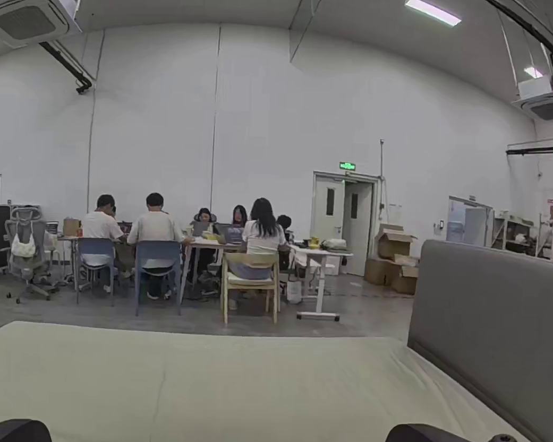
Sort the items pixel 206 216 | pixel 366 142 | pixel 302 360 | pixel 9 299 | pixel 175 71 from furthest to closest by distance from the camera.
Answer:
pixel 366 142, pixel 175 71, pixel 206 216, pixel 9 299, pixel 302 360

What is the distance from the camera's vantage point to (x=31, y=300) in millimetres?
2764

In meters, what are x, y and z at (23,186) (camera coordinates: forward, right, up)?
(5.080, -5.449, 1.067)

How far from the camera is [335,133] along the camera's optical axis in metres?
6.459

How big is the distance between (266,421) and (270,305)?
9.207 ft

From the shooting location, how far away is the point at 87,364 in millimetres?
821

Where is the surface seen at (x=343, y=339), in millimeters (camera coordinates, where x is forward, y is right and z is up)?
(1356, 339, -552)

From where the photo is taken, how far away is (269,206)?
3058mm

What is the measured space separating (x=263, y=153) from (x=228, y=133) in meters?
0.812

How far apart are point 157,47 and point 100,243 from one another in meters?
4.984

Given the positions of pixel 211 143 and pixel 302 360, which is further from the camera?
pixel 211 143

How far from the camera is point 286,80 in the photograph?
6244mm

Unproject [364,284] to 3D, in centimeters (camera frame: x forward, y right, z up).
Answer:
(591.5, 180.9, -121.1)

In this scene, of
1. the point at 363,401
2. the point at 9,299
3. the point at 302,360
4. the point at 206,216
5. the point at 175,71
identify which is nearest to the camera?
the point at 363,401

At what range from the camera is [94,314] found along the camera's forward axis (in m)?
2.610

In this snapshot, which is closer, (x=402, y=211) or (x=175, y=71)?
(x=175, y=71)

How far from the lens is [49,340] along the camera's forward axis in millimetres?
943

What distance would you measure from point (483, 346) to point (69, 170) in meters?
6.899

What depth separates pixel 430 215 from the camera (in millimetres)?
6978

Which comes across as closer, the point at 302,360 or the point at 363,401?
the point at 363,401

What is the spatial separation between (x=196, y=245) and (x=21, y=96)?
241.81 inches

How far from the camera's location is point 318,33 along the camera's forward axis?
20.946 feet

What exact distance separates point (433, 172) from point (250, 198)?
4.580m
